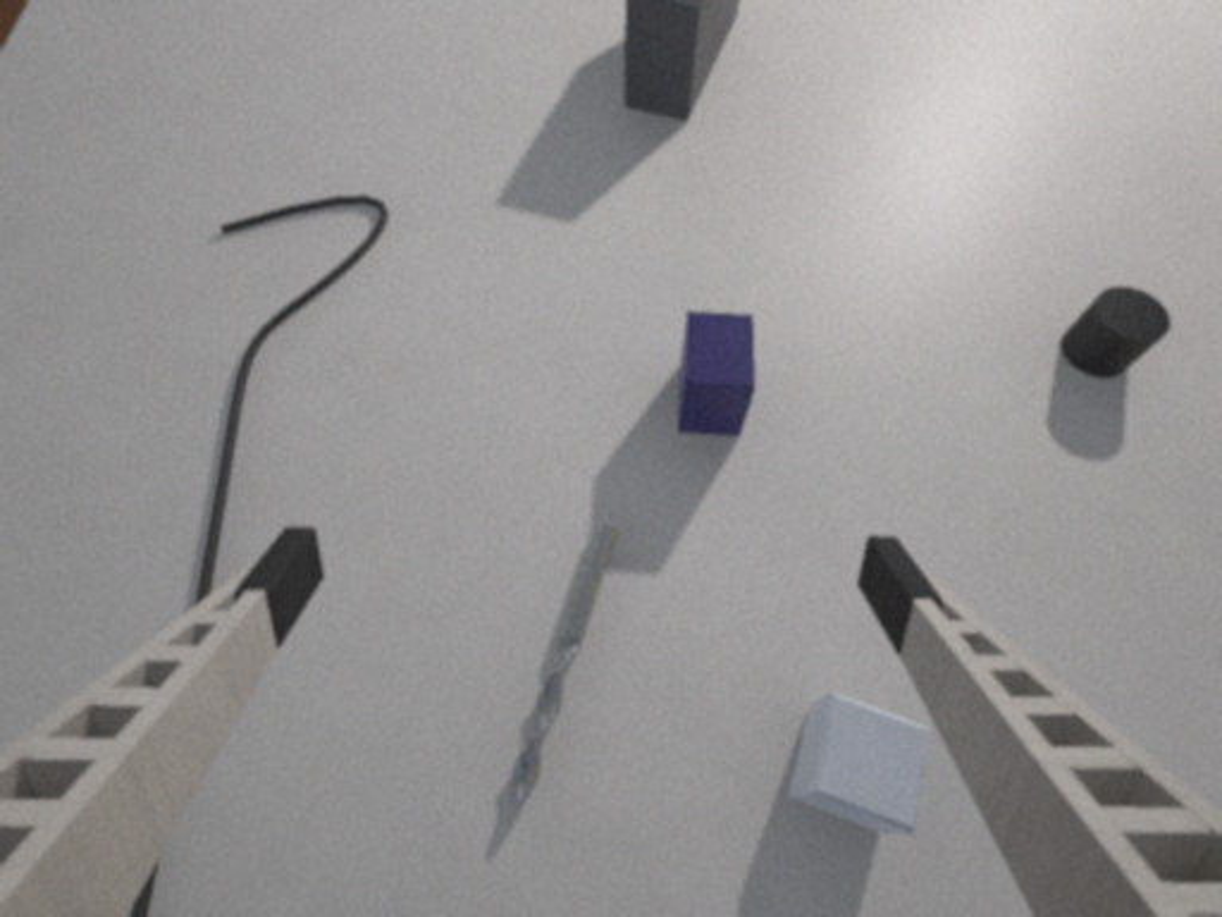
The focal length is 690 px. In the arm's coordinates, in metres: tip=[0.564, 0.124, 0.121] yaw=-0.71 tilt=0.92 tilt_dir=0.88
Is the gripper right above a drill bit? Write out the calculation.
Drill bit: at (564, 657)
Where the gripper would land if lowered vertically: (602, 672)
Gap right in the picture ≈ -0.013 m
Gap up in the picture ≈ 0.003 m
Picture right, in the arm's axes = (cos(yaw), sin(yaw)) = (cos(-0.71), sin(-0.71)) = (0.758, -0.652)
Picture up, in the arm's axes = (-sin(yaw), cos(yaw)) = (0.652, 0.758)
Move = gap right * picture right + gap up * picture up = -0.013 * (0.758, -0.652) + 0.003 * (0.652, 0.758) = (-0.008, 0.011) m
New position = tip + move = (0.564, 0.124) + (-0.008, 0.011) = (0.556, 0.135) m
Length of the move = sqrt((-0.008)^2 + 0.011^2) = 0.014 m
Lined up (within 0.02 m)? 0.014 < 0.02, so yes
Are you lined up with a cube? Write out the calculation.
Cube: at (862, 765)
Where the gripper would land if lowered vertically: (602, 672)
Gap right in the picture ≈ 0.076 m
Gap up in the picture ≈ -0.032 m
Picture right, in the arm's axes = (cos(yaw), sin(yaw)) = (cos(-0.71), sin(-0.71)) = (0.758, -0.652)
Picture up, in the arm's axes = (-sin(yaw), cos(yaw)) = (0.652, 0.758)
Move = gap right * picture right + gap up * picture up = 0.076 * (0.758, -0.652) + (-0.032) * (0.652, 0.758) = (0.037, -0.074) m
New position = tip + move = (0.564, 0.124) + (0.037, -0.074) = (0.601, 0.050) m
Length of the move = sqrt(0.037^2 + (-0.074)^2) = 0.083 m
Lined up (within 0.02 m)? 0.083 >= 0.02, so no
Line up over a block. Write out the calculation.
Block: at (717, 373)
Where the gripper would land if lowered vertically: (602, 672)
Gap right in the picture ≈ 0.042 m
Gap up in the picture ≈ 0.101 m
Picture right, in the arm's axes = (cos(yaw), sin(yaw)) = (cos(-0.71), sin(-0.71)) = (0.758, -0.652)
Picture up, in the arm's axes = (-sin(yaw), cos(yaw)) = (0.652, 0.758)
Move = gap right * picture right + gap up * picture up = 0.042 * (0.758, -0.652) + 0.101 * (0.652, 0.758) = (0.098, 0.049) m
New position = tip + move = (0.564, 0.124) + (0.098, 0.049) = (0.662, 0.173) m
Length of the move = sqrt(0.098^2 + 0.049^2) = 0.110 m
Lined up to begin with (within 0.02 m)? 0.110 >= 0.02, so no
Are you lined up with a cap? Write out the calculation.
Cap: at (1115, 333)
Where the gripper would land if lowered vertically: (602, 672)
Gap right in the picture ≈ 0.206 m
Gap up in the picture ≈ 0.128 m
Picture right, in the arm's axes = (cos(yaw), sin(yaw)) = (cos(-0.71), sin(-0.71)) = (0.758, -0.652)
Picture up, in the arm's axes = (-sin(yaw), cos(yaw)) = (0.652, 0.758)
Move = gap right * picture right + gap up * picture up = 0.206 * (0.758, -0.652) + 0.128 * (0.652, 0.758) = (0.240, -0.037) m
New position = tip + move = (0.564, 0.124) + (0.240, -0.037) = (0.804, 0.087) m
Length of the move = sqrt(0.240^2 + (-0.037)^2) = 0.243 m
Lined up (within 0.02 m)? 0.243 >= 0.02, so no
